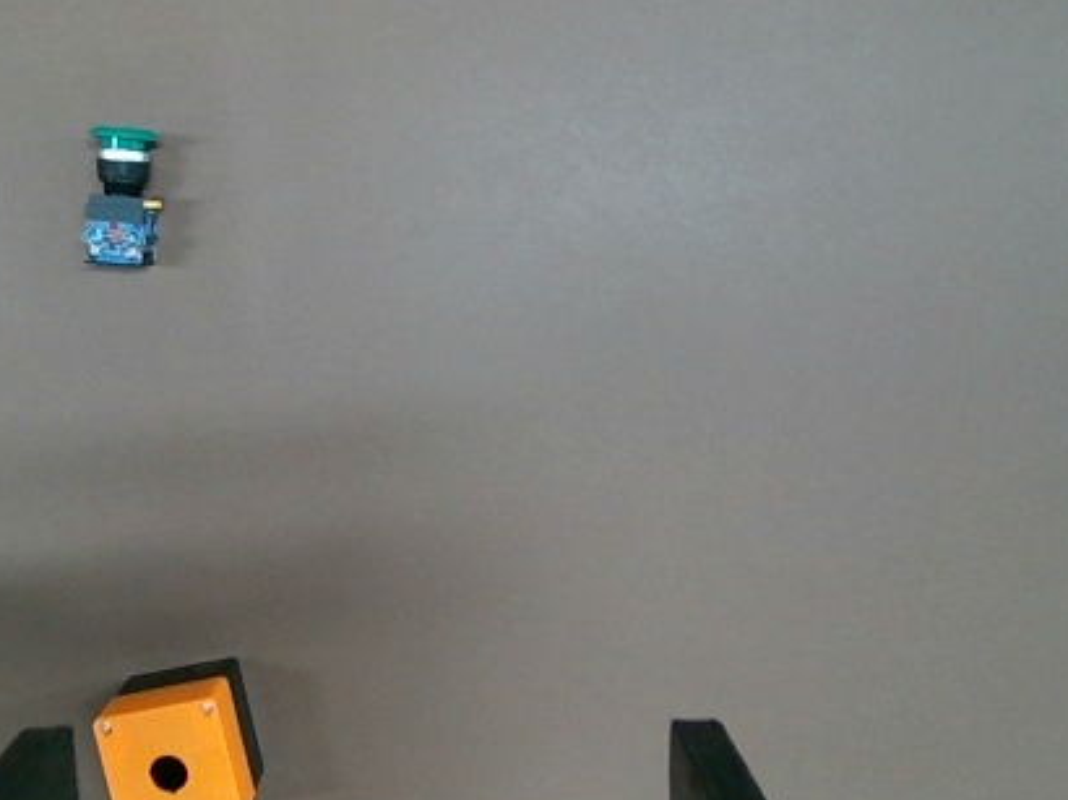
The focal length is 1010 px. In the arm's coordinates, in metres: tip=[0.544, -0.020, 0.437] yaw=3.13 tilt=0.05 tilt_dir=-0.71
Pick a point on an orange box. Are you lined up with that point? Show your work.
Orange box: at (178, 733)
Where the gripper would land: (446, 412)
Error right in the picture ≈ -0.152 m
Error up in the picture ≈ -0.174 m
Picture right, in the arm's axes = (cos(yaw), sin(yaw)) = (cos(3.13), sin(3.13)) = (-1.000, 0.012)
Picture up, in the arm's axes = (-sin(yaw), cos(yaw)) = (-0.012, -1.000)
Move = error right · picture right + error up · picture up = -0.152 · (-1.000, 0.012) + (-0.174) · (-0.012, -1.000) = (0.154, 0.172) m
New position = tip + move = (0.544, -0.020) + (0.154, 0.172) = (0.698, 0.152) m
Distance to move = √(0.154² + 0.172²) = 0.231 m
Lined up (within 0.02 m)? 0.231 ≥ 0.02, so no
